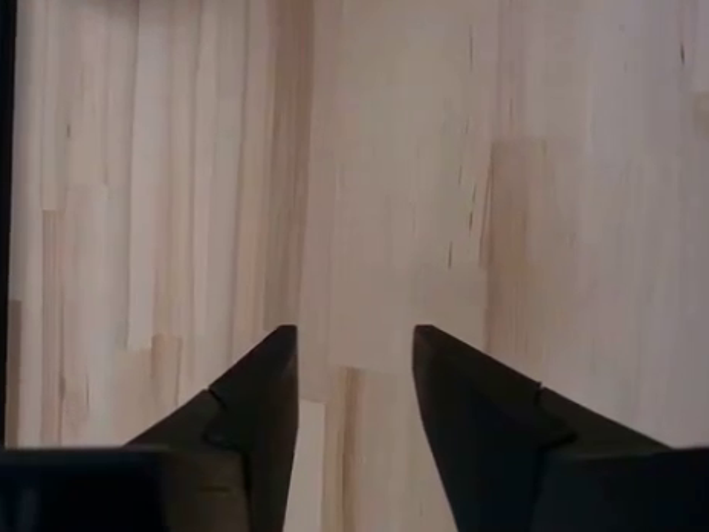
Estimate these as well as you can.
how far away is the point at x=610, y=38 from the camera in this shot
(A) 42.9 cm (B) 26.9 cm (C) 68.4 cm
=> (B) 26.9 cm
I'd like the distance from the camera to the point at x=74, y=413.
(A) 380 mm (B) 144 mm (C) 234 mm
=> (A) 380 mm
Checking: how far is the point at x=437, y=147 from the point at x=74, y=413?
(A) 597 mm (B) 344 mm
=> (B) 344 mm
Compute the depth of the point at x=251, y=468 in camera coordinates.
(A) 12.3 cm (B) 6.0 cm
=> (B) 6.0 cm
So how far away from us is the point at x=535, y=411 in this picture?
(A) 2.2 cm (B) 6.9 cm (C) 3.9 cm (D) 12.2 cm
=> (B) 6.9 cm
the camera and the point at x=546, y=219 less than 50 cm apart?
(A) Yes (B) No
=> (A) Yes
